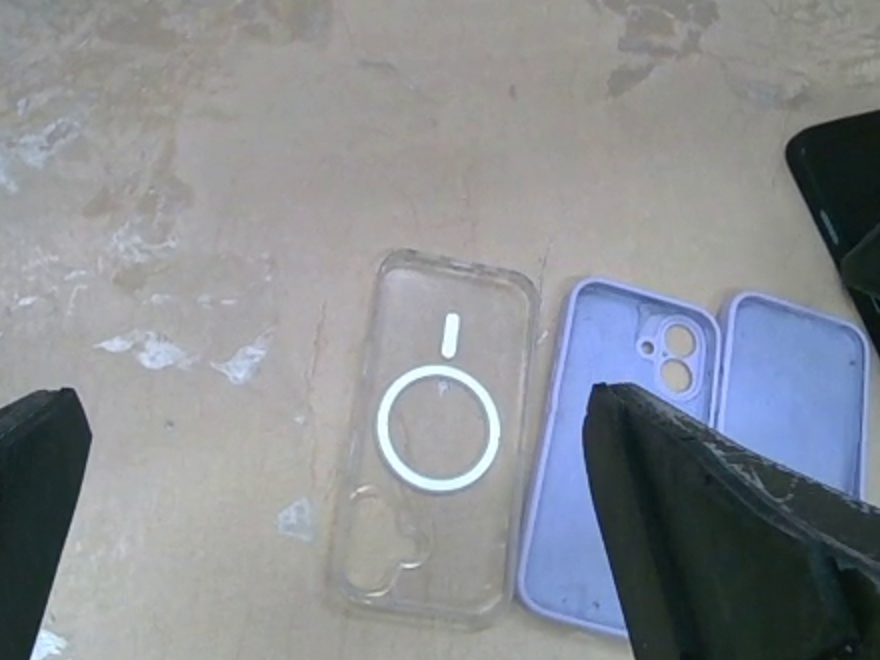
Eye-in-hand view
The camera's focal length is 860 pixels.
How far off are the gripper fingertips from the phone case at x=431, y=475?
A: 46 centimetres
B: 93 centimetres
C: 185 centimetres
D: 23 centimetres
D
